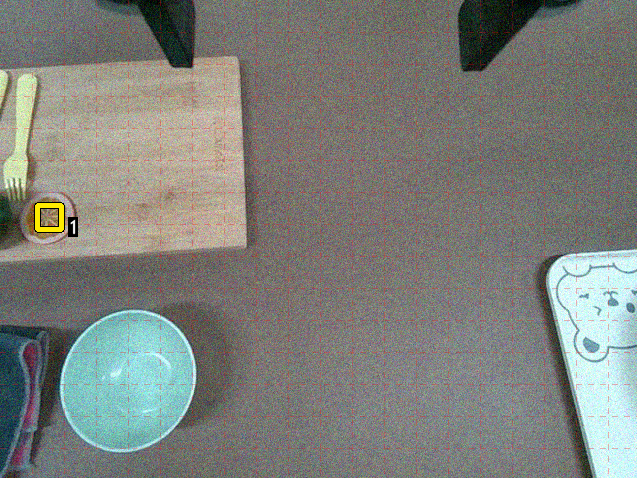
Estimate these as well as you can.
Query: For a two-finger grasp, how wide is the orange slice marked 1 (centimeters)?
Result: 5.9 cm.
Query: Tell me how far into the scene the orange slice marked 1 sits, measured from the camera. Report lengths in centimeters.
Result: 47.9 cm.
